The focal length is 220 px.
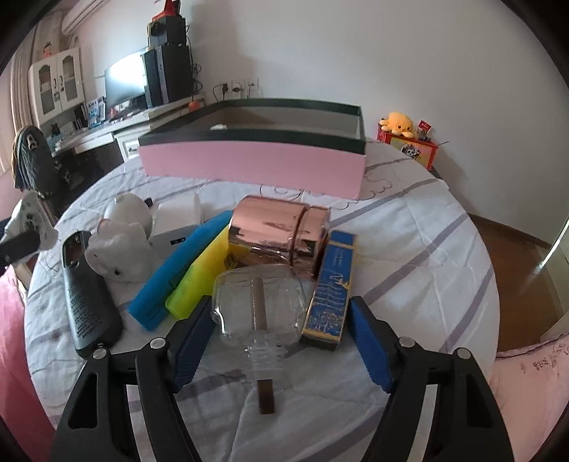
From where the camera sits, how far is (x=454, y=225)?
168 mm

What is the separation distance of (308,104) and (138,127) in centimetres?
94.5

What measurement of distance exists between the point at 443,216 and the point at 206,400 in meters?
0.248

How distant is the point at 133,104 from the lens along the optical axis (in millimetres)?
1115

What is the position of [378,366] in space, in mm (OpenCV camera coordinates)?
(35, 44, 64)

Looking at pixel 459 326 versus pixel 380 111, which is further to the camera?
pixel 380 111

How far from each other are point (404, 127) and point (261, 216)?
115.2cm

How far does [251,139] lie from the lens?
0.188 m

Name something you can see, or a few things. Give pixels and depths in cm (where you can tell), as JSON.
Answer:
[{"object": "round table", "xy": [409, 249], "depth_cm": 14.9}, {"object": "blue box", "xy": [331, 291], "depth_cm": 10.5}, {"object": "clear glass jar", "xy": [260, 309]}, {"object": "rose-gold canister", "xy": [281, 238], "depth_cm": 11.0}, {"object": "pink box", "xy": [253, 164], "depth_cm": 20.6}, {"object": "yellow plush", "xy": [398, 123], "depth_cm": 88.1}]

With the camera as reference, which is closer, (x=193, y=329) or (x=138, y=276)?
(x=193, y=329)

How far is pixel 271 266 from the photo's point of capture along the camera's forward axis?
11.3 cm

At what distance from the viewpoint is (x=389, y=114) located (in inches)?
39.74

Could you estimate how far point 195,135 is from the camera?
0.202 metres

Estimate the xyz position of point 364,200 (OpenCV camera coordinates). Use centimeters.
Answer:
(8.0, -4.1, 19.6)

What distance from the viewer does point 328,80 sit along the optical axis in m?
0.963

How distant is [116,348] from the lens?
0.095 m

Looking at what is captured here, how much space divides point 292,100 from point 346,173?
0.858 ft

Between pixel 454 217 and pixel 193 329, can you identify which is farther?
pixel 454 217
